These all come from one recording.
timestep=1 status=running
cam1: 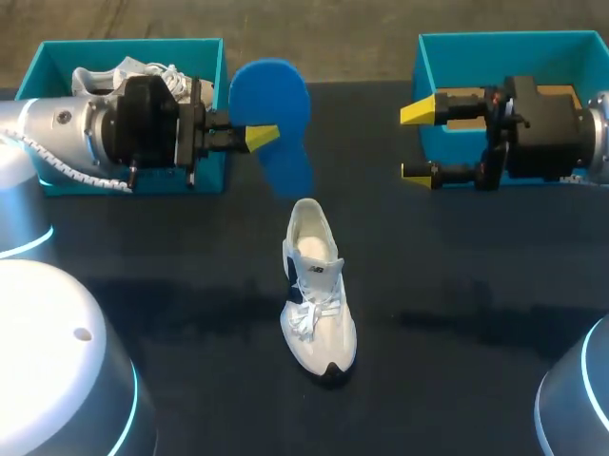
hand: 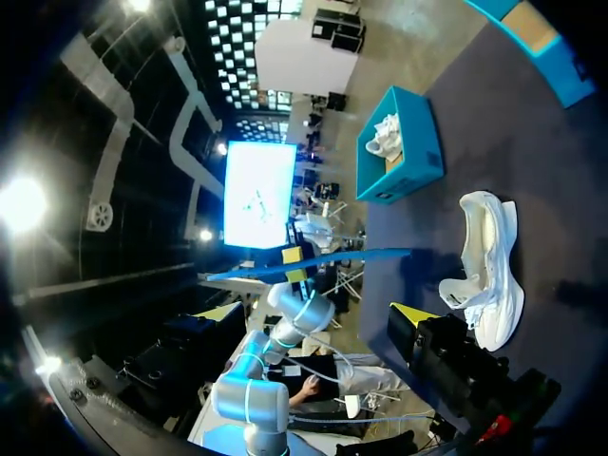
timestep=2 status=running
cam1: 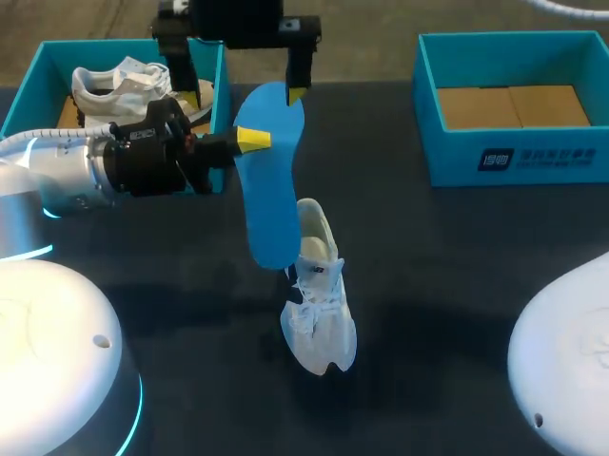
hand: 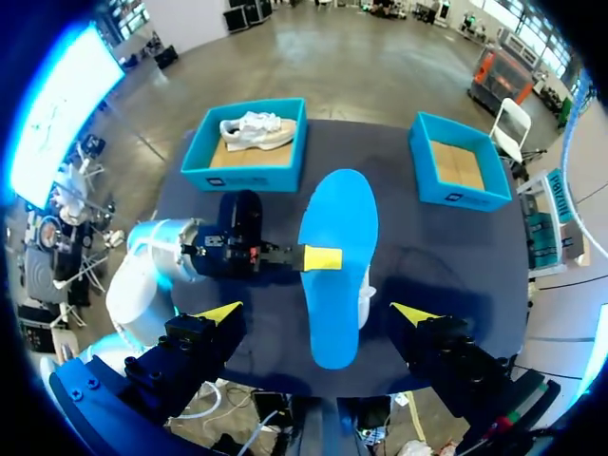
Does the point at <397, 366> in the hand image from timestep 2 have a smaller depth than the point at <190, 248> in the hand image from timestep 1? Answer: Yes
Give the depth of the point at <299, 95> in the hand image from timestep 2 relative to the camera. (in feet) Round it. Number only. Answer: 6
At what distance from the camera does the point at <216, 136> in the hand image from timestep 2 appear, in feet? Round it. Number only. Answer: 2
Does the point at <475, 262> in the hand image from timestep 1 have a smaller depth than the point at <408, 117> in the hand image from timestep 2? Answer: Yes
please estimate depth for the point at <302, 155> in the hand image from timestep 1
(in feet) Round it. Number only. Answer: 20
